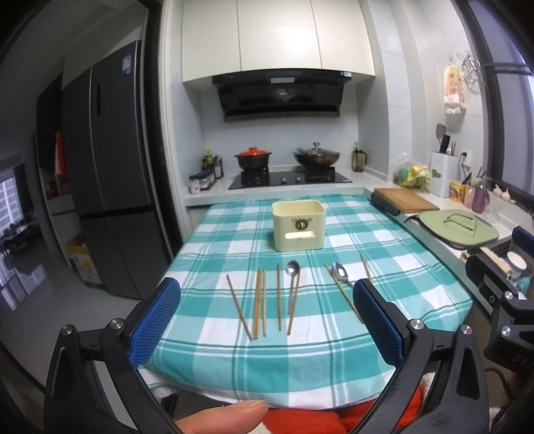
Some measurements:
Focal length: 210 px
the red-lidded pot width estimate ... 200 millimetres
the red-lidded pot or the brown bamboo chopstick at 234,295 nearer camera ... the brown bamboo chopstick
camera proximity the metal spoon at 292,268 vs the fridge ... the metal spoon
